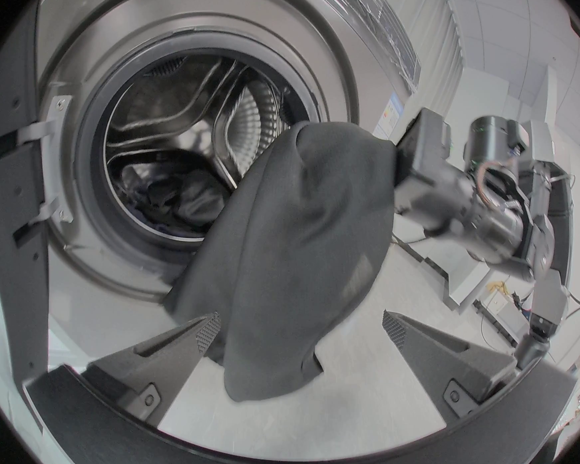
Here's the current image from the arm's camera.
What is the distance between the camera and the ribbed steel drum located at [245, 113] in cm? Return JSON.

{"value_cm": 40.6}

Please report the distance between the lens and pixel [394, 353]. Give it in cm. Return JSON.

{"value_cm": 60.7}

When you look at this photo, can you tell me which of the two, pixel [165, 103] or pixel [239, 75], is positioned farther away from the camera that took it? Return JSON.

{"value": "pixel [239, 75]"}

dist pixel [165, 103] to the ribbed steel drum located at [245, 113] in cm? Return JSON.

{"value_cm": 20.9}

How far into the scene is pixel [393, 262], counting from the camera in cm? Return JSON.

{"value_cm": 155.8}

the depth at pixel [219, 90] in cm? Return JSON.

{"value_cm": 32.3}

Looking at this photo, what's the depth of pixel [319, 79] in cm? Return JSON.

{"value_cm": 17.1}

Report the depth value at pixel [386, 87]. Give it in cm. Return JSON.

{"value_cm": 21.2}

